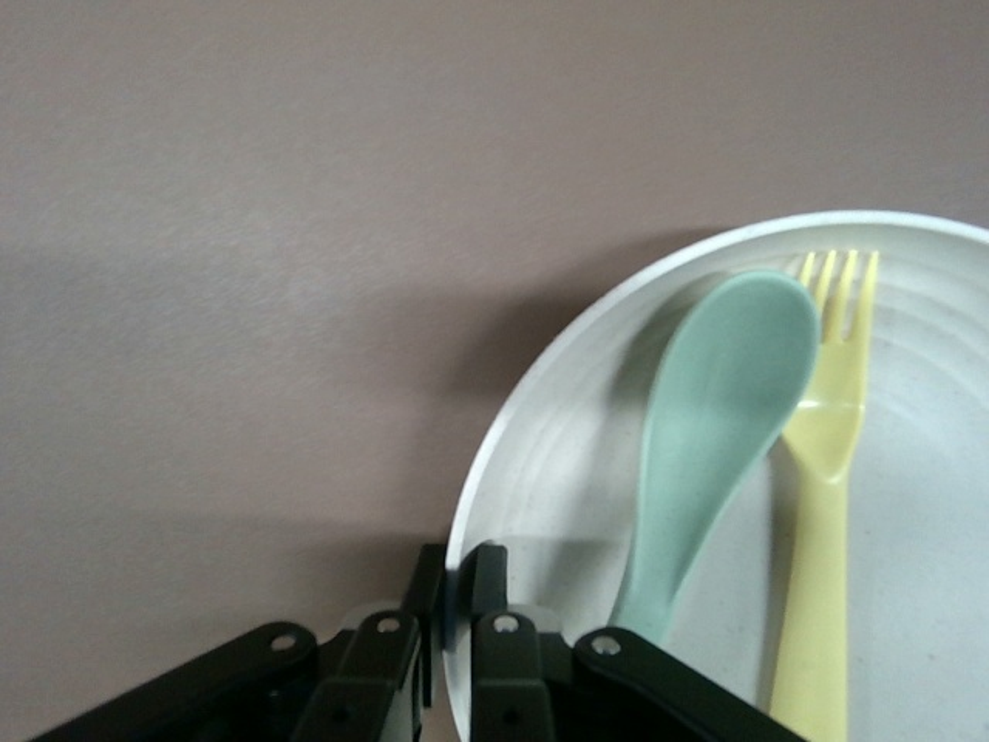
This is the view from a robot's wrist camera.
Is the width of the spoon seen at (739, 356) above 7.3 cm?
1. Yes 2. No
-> 2
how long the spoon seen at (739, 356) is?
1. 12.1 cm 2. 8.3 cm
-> 2
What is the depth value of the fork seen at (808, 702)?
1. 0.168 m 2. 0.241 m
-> 1
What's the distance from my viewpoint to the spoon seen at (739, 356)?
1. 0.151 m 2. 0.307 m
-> 1
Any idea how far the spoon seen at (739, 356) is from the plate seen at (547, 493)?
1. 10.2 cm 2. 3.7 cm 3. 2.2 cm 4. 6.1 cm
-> 4
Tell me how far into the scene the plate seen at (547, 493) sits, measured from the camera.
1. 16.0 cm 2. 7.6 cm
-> 1
